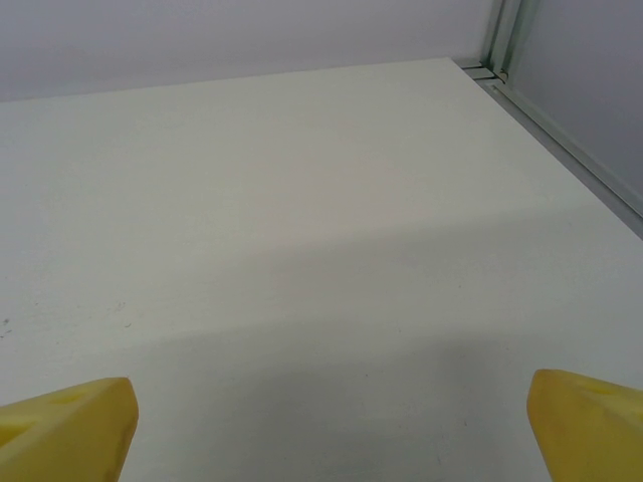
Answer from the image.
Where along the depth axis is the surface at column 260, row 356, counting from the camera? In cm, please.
17.5 centimetres
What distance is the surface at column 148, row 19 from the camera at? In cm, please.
34.4 centimetres
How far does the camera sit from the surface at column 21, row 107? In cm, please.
34.3 centimetres
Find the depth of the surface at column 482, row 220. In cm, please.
23.2 centimetres
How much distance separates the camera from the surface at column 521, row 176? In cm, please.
25.9 centimetres
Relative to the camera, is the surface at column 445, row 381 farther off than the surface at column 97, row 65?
no
